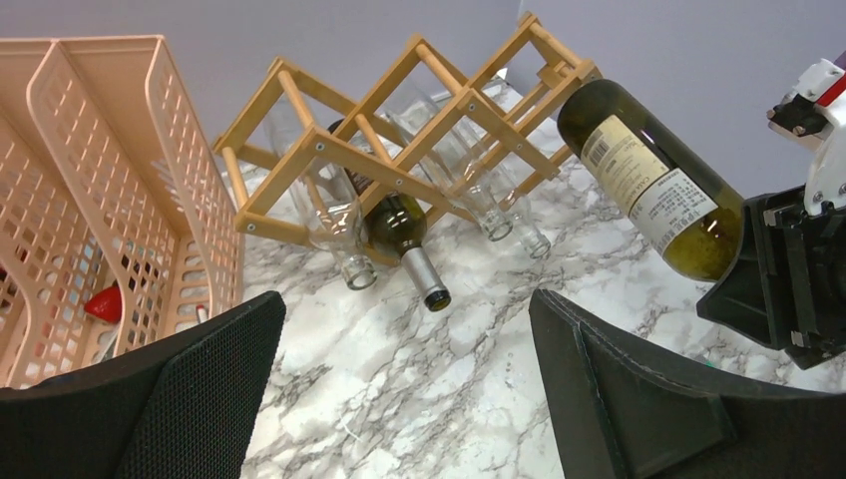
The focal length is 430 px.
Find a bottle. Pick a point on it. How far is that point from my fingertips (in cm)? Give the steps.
Where the fingertips would meet: pixel (405, 299), depth ≈ 14.9 cm
Bottle: pixel (679, 204), depth ≈ 33.3 cm
Forward = object depth − fingertip depth = 33.3 − 14.9 = 18.4 cm
Right of the fingertips ≈ 20.4 cm
Down from the fingertips ≈ -5.0 cm
Straight-line distance = √(forward² + right² + down²) = √(18.4² + 20.4² + (-5.0)²) = 27.9 cm
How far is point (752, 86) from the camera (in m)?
0.551
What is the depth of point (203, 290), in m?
0.528
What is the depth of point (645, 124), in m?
0.374
